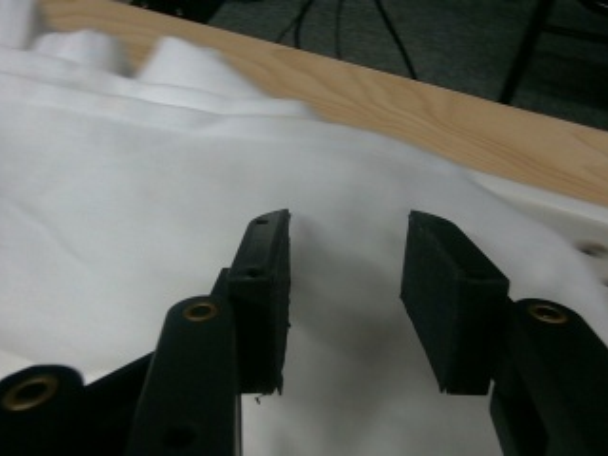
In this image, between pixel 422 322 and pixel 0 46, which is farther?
pixel 0 46

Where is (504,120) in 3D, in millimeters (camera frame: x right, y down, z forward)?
(115, -61, 234)

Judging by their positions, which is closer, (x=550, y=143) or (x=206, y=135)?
(x=206, y=135)

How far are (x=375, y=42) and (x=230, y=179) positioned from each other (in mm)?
1218

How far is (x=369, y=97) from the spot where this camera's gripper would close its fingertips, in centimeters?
17.0

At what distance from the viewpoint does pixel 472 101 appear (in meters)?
0.24

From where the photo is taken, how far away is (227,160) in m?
0.10

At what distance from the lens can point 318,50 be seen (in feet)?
3.92

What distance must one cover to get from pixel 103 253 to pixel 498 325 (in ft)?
0.34

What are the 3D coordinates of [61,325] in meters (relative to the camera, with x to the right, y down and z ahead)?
(-0.065, 0.026, 0.111)

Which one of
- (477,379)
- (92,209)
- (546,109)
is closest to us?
(477,379)

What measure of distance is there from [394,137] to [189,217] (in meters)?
0.17

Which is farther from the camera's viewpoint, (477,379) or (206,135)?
(206,135)

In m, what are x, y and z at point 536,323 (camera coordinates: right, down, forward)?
(0.037, 0.015, 0.065)

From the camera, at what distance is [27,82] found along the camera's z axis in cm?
12.2

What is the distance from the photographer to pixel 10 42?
0.13 m

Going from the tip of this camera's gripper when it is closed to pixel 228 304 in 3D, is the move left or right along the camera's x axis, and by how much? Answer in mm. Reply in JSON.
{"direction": "left", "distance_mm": 22}

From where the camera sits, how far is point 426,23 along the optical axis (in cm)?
118.0

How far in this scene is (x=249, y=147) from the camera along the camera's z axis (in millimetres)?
99

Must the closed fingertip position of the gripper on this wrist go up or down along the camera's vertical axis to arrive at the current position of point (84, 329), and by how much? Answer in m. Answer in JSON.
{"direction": "down", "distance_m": 0.020}

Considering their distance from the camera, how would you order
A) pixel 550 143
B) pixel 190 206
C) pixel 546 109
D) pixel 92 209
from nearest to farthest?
pixel 190 206 → pixel 92 209 → pixel 550 143 → pixel 546 109

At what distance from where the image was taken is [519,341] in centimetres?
6.4

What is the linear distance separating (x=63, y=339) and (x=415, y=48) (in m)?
1.22

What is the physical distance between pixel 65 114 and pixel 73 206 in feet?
0.09

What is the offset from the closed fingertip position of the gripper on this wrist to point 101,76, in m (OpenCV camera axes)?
(-0.068, -0.050, 0.007)

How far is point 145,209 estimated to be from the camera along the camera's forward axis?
0.11m

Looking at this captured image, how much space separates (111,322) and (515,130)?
0.22 meters
